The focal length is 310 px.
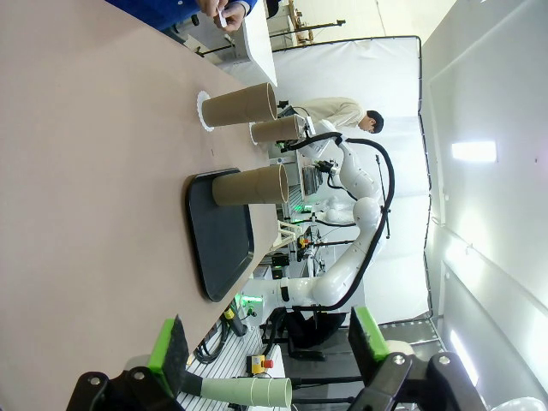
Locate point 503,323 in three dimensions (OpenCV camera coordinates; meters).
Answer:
(2.132, 1.055, 2.162)

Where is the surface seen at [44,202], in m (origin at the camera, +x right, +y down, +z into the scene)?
(-0.233, -0.006, 0.261)

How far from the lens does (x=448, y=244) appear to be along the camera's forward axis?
3.57 meters

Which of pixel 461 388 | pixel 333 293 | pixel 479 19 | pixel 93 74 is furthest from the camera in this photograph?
pixel 479 19

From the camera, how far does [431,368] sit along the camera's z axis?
3.28 inches

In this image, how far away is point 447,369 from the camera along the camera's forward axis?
0.08 metres

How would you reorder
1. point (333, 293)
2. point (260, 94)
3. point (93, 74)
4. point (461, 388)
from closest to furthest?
1. point (461, 388)
2. point (93, 74)
3. point (260, 94)
4. point (333, 293)

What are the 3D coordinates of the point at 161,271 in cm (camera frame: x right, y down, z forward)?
(-17.2, 9.7, 46.0)

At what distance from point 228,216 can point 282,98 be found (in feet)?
8.71

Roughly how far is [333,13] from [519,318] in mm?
5294

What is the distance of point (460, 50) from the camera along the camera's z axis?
2596 mm

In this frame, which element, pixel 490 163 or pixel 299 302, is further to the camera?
pixel 490 163

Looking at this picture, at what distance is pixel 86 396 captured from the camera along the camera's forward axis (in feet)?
0.25

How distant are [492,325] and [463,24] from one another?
10.027ft

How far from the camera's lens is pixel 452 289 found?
343.8 cm

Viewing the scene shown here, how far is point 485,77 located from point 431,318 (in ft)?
10.81

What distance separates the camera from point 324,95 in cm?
306.9

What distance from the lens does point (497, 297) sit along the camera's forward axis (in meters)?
2.33

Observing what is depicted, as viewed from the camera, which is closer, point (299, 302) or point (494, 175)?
point (299, 302)

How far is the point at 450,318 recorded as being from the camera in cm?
343.0

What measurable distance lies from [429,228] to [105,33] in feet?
14.31

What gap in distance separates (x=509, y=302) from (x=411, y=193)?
1773 mm

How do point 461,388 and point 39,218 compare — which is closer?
point 461,388
